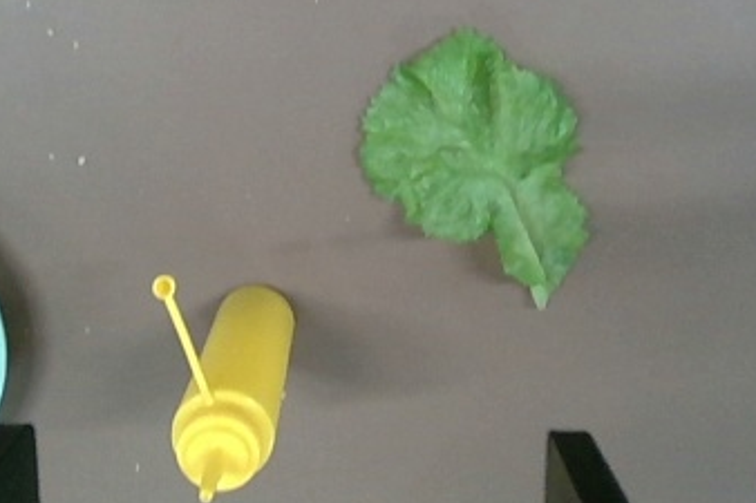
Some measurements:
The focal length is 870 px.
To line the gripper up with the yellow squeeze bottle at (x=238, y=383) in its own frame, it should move 1.7 inches to the left and 3.4 inches down.
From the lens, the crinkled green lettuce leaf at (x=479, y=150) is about 19.7 inches away.
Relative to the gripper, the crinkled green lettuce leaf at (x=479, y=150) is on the right.
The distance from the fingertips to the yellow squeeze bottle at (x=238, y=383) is 10.1 inches.
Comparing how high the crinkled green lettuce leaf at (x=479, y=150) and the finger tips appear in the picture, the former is higher.
